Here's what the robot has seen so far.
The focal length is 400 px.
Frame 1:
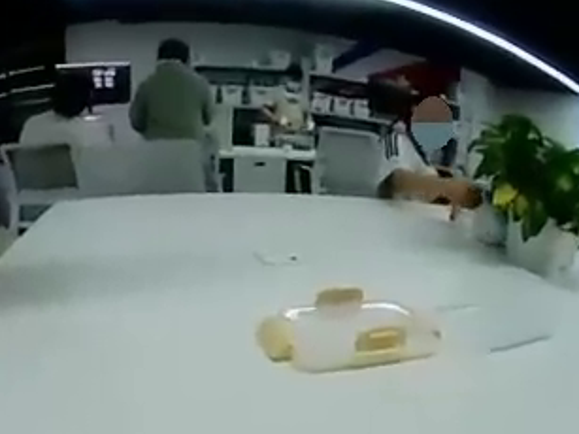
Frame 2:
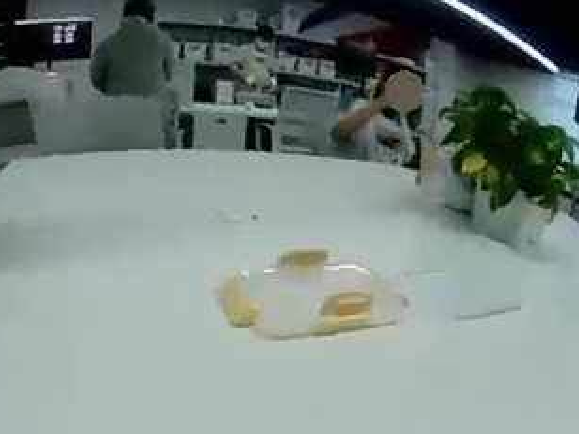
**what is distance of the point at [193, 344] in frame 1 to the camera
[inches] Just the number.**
14.7

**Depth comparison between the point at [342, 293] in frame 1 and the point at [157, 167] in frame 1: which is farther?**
point at [157, 167] in frame 1

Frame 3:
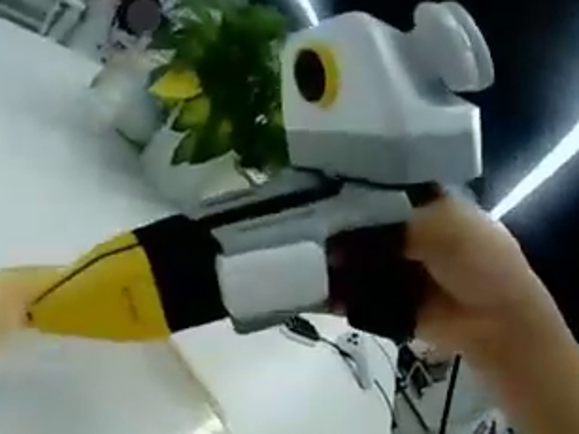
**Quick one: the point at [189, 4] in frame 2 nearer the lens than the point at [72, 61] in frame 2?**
no

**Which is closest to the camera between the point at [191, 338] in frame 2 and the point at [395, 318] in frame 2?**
point at [191, 338] in frame 2

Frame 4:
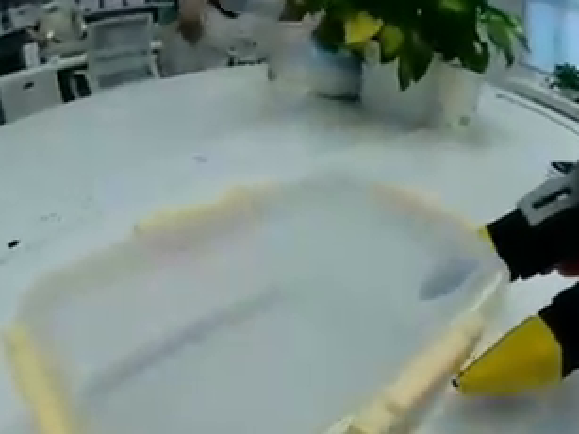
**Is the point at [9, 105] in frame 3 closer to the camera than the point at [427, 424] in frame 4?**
no

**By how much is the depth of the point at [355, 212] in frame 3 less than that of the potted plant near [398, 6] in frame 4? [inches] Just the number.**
14.9

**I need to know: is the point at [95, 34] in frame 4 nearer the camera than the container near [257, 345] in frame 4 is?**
no

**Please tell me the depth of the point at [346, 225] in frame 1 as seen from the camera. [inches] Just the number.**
36.7

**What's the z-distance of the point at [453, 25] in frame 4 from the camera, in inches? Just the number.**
20.3

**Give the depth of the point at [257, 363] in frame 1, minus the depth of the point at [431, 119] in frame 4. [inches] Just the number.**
-10.2

